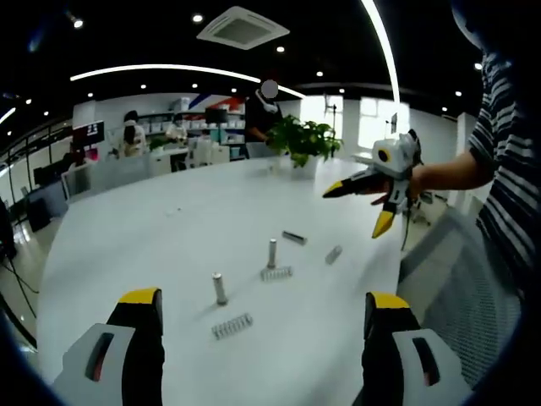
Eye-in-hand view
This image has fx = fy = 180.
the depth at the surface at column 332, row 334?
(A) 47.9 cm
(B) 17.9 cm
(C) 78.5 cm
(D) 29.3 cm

B

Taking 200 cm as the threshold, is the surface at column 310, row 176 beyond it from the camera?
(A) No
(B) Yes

A

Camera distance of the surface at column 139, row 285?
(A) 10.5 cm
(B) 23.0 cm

B

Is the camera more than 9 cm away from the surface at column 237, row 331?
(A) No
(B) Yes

B

